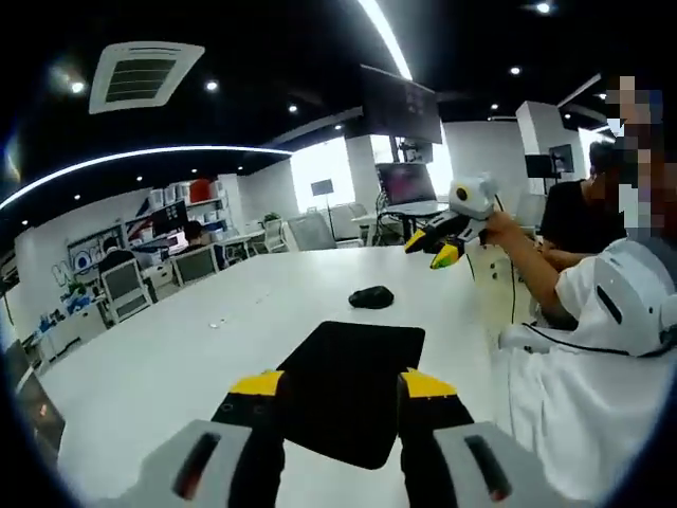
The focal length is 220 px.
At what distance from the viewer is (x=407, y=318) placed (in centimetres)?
41.0

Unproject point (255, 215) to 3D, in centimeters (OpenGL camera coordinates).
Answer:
(-254.6, 154.9, -603.3)

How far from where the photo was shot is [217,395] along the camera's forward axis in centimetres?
26.3

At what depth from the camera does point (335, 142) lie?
4.881 m

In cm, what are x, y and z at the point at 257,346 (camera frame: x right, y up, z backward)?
(-16.5, -15.1, -39.2)

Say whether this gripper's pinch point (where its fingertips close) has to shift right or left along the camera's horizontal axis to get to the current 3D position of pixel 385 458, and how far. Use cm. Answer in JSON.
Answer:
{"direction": "right", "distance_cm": 4.5}

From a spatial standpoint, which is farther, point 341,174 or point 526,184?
point 341,174

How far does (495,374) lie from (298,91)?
389.1 centimetres

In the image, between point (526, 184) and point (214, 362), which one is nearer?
point (214, 362)

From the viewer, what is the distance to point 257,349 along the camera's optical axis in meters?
0.382

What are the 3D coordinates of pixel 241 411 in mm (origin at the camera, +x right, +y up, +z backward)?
(-39, -55, -66)

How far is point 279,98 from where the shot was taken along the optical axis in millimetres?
2741

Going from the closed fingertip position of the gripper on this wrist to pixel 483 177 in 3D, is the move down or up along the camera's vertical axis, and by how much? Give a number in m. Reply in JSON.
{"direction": "up", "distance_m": 0.202}

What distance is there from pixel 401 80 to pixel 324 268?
3.262ft

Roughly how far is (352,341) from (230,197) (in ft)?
20.179

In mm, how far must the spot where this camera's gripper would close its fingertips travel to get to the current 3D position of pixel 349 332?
282

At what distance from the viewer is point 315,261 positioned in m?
0.935

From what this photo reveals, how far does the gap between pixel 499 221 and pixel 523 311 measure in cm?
169.1

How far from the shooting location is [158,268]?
2.018 metres

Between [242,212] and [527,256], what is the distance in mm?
6560

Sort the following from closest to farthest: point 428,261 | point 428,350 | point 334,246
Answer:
point 428,350 < point 428,261 < point 334,246

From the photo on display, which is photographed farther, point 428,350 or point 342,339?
point 342,339

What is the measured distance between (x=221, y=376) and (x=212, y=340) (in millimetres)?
151

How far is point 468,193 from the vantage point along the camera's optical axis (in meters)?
0.308

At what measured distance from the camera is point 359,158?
4802mm

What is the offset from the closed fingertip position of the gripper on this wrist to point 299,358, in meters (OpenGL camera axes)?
(-0.069, -0.098, -0.220)

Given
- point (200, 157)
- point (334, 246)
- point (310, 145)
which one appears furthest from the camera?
point (310, 145)
